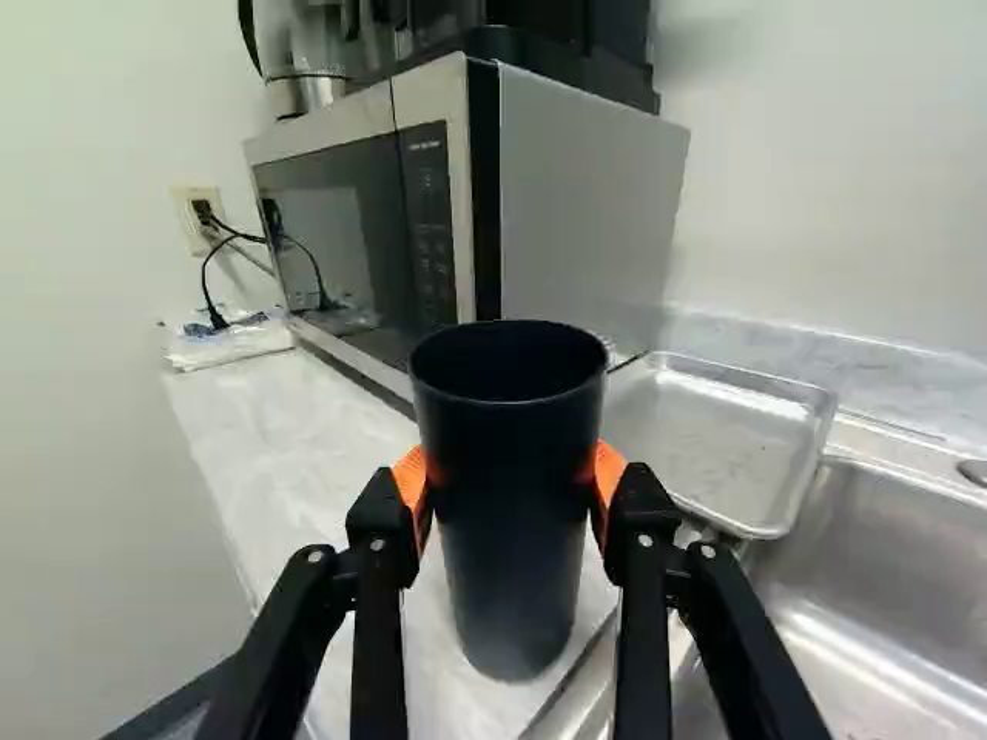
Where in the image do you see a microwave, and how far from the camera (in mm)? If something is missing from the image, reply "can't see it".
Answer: 580,199, 342 millimetres
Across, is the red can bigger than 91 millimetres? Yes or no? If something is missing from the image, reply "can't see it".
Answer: can't see it
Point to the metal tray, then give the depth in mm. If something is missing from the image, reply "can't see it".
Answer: 719,432, 432 millimetres
